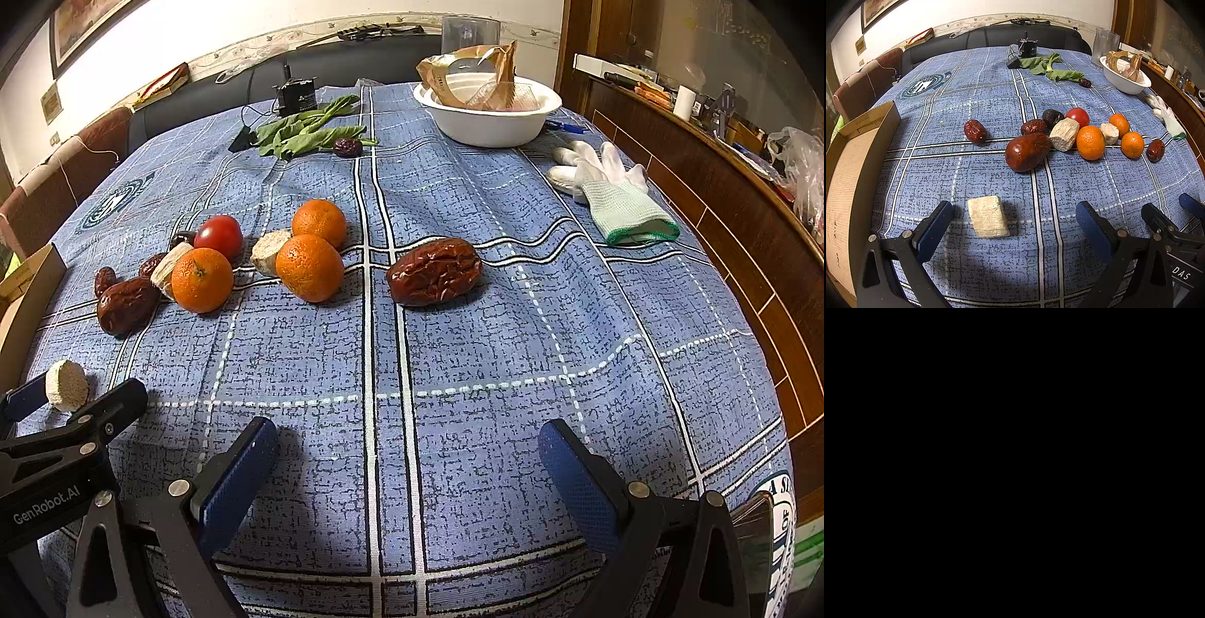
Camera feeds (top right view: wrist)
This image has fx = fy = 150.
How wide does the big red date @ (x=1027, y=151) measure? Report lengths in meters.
Best guess: 0.030 m.
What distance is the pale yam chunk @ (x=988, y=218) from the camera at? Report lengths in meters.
Maybe 0.084 m.
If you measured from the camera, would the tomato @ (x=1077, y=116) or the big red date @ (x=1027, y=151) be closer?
Going with the big red date.
